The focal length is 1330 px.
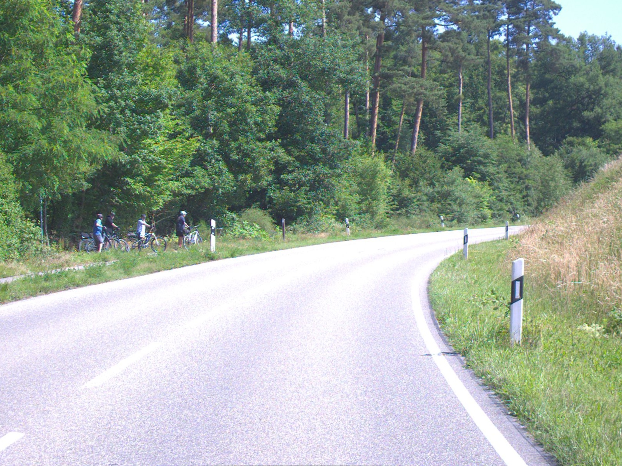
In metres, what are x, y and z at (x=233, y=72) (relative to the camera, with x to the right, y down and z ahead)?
(-3.99, -8.14, 67.94)

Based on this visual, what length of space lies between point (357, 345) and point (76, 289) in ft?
32.8

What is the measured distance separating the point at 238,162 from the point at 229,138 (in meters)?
3.62

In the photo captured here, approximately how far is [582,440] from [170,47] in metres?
52.4

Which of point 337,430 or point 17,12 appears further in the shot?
point 17,12

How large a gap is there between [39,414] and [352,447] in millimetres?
2478

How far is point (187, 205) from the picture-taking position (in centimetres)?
6560

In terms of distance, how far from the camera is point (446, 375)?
488 inches

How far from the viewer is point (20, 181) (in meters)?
37.0

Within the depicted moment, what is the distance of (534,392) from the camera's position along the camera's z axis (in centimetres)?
1029

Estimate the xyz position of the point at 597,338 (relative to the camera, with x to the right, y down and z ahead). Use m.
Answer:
(3.27, 1.19, 15.26)

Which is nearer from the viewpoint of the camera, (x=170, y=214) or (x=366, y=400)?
(x=366, y=400)

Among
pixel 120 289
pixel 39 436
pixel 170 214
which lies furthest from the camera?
pixel 170 214

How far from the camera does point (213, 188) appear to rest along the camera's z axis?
6460 centimetres

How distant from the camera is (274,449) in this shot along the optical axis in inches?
334

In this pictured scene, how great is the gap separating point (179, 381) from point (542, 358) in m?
3.33

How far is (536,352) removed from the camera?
43.9 feet

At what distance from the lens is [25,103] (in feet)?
131

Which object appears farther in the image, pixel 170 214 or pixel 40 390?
pixel 170 214

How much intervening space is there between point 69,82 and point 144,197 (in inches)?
734

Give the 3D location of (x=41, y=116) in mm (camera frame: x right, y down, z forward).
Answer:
(-8041, -3458, 39622)

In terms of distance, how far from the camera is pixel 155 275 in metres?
28.3

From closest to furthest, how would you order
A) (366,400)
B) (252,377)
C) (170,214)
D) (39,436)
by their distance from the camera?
(39,436), (366,400), (252,377), (170,214)
